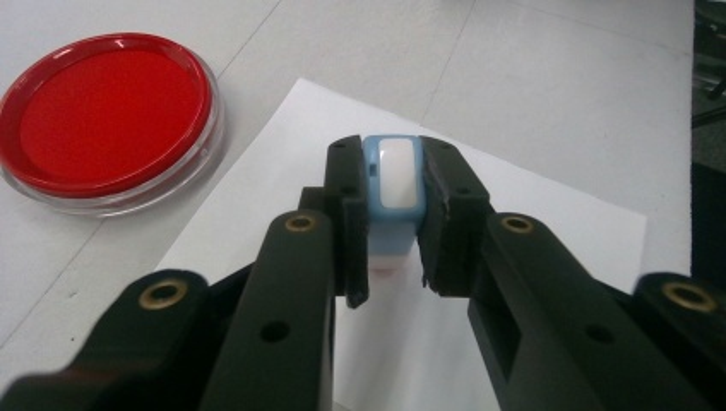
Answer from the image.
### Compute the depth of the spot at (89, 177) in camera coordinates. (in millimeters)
around 127 mm

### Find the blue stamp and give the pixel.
(392, 192)

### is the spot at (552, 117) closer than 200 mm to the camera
yes

